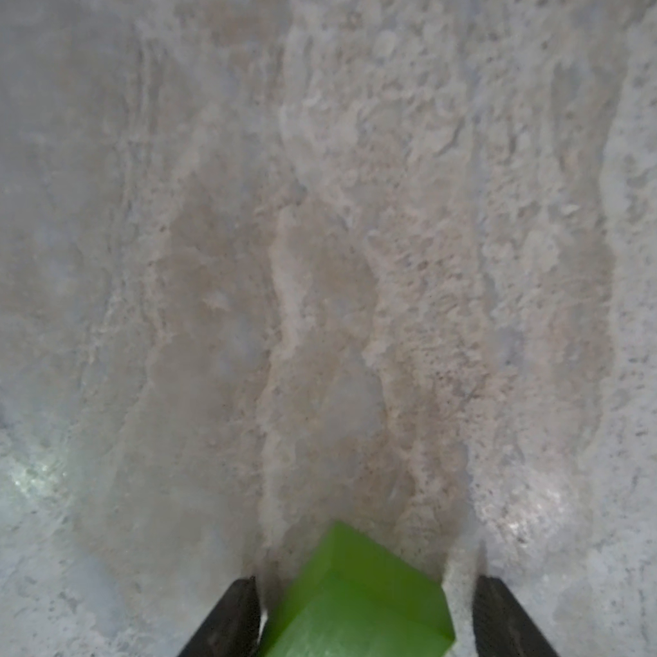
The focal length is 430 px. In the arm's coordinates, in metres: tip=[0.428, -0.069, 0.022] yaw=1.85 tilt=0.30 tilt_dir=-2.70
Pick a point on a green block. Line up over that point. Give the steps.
Green block: pixel (356, 630)
Where the gripper would land: (358, 605)
Error right in the picture ≈ 0.000 m
Error up in the picture ≈ 0.003 m
Picture right, in the arm's axes = (cos(yaw), sin(yaw)) = (cos(1.85), sin(1.85)) = (-0.276, 0.961)
Picture up, in the arm's axes = (-sin(yaw), cos(yaw)) = (-0.961, -0.276)
Move = error right × picture right + error up × picture up = 0.000 × (-0.276, 0.961) + 0.003 × (-0.961, -0.276) = (-0.003, -0.001) m
New position = tip + move = (0.428, -0.069) + (-0.003, -0.001) = (0.425, -0.070) m
Distance to move = √((-0.003)² + (-0.001)²) = 0.003 m
Lined up already (within 0.02 m)? 0.003 < 0.02, so yes
